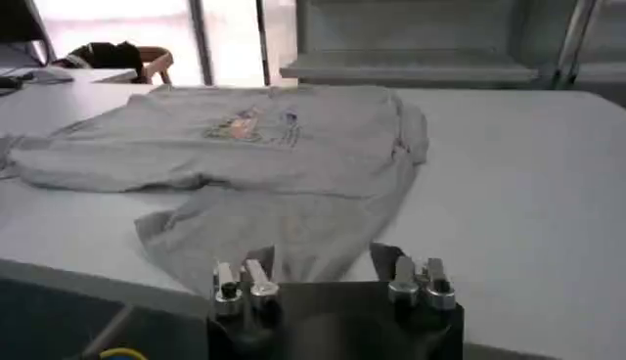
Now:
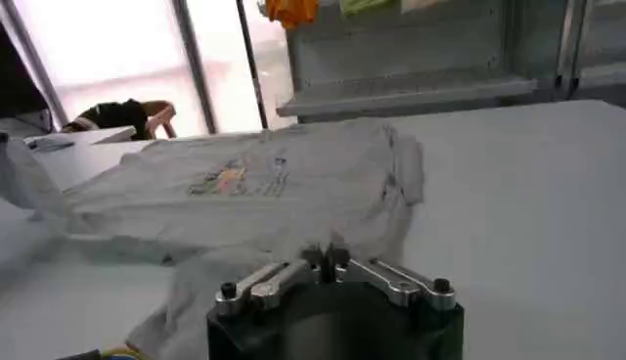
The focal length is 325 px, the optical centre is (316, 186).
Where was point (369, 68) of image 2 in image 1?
[376, 39]
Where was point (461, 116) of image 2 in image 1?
[465, 94]
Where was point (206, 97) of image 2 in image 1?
[206, 49]
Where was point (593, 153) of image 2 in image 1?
[581, 138]
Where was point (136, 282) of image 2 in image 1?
[163, 206]
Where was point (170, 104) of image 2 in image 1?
[168, 52]
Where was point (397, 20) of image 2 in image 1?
out of view
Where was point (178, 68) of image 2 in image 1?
[177, 16]
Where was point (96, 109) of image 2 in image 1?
[89, 47]
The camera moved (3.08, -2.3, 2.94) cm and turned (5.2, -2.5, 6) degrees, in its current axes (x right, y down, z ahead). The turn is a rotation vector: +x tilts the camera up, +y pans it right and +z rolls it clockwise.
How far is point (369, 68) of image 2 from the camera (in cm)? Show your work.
In image 1: (376, 39)
Lens distortion: small
Without the rotation = (376, 39) rotated by (-5.2, 2.5, -6) degrees = (374, 66)
Parallax in x = 374 − 369 = 5 px, too small to triangulate
Depth ≈ 148.3 cm
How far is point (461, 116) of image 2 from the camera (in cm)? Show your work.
In image 1: (465, 94)
Lens distortion: small
Without the rotation = (465, 94) rotated by (-5.2, 2.5, -6) degrees = (470, 108)
Parallax in x = 470 − 461 = 9 px, too small to triangulate
Depth ≈ 59.9 cm
